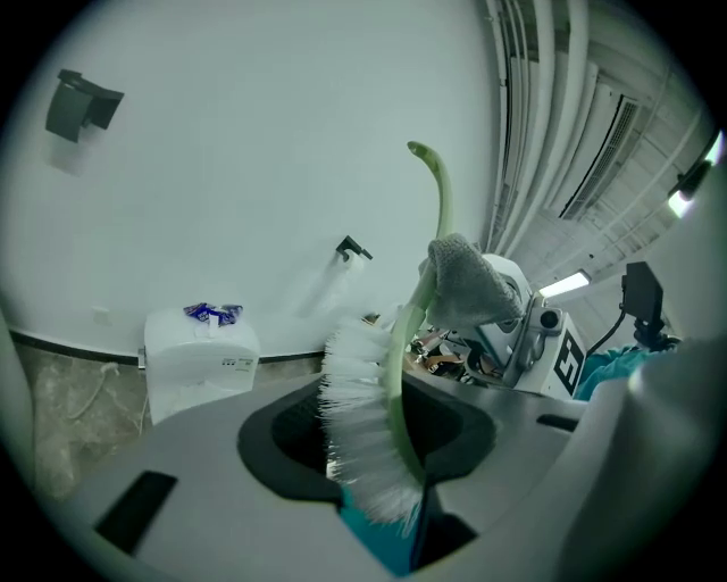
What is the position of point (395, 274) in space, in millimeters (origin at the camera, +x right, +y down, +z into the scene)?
(270, -131, 1428)

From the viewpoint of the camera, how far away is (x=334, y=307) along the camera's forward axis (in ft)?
4.015

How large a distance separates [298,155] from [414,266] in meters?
1.284

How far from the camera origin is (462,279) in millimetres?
94

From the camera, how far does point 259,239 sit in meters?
0.586

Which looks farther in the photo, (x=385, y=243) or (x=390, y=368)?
(x=385, y=243)

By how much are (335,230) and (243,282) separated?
0.476m

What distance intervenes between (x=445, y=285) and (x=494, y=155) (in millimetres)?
1840

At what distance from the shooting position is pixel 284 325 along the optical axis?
3.354 ft

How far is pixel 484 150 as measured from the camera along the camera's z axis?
3.082ft

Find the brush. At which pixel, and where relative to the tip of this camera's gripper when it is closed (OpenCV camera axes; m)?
(361, 415), offset (-0.009, 0.007, -0.038)

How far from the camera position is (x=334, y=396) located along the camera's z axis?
79mm

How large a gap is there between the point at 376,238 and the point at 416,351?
4.468 feet

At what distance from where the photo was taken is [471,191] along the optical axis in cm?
122.9

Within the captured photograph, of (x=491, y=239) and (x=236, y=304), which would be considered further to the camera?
(x=491, y=239)

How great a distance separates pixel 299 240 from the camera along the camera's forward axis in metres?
0.701

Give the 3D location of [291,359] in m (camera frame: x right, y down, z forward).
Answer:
(-0.625, 0.604, 1.367)

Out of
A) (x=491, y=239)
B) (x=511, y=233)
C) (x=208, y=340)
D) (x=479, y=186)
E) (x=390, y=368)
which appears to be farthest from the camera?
(x=491, y=239)
